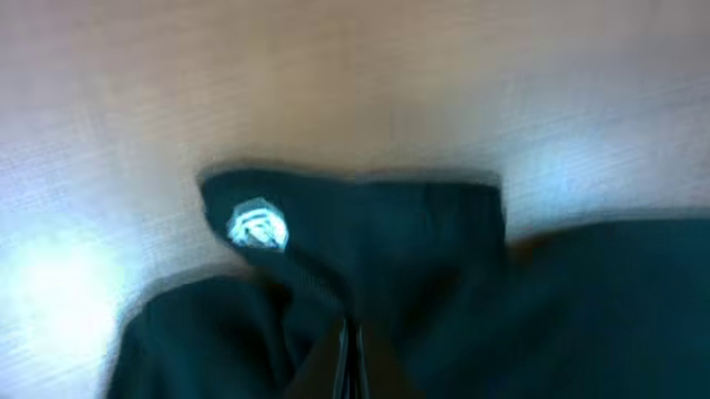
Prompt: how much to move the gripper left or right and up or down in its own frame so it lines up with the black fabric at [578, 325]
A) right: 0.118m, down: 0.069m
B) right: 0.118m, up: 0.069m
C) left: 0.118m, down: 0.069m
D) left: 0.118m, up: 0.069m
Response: A

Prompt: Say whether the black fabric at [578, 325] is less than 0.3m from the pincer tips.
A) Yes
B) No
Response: A

